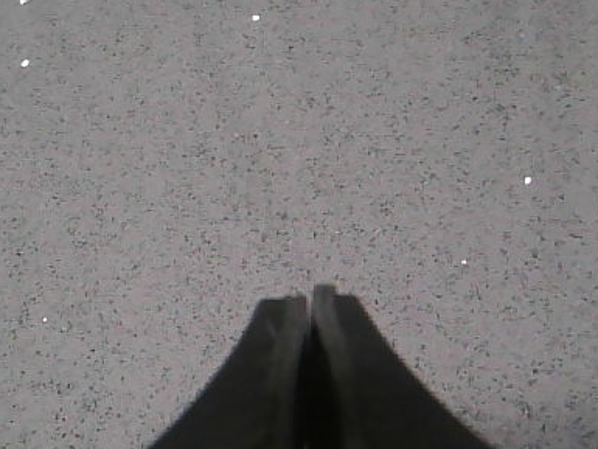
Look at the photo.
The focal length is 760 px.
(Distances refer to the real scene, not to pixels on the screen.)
The vector from point (207,24) to point (441,28) has a length of 17.9 cm.
Between point (207,24) and point (291,404), the one closer to the camera is point (291,404).
For point (415,249) versus point (441,28), closer to the camera is point (415,249).
The segment joining point (305,409) and point (291,404) has a length of 2.3 cm.
In this image, the depth of point (30,111) is roughly 56.9 cm.
In the depth comparison of point (516,55) and point (305,409), the closer one is point (305,409).
In the real scene, point (516,55) and point (30,111) are separated by 35.2 cm, point to point.
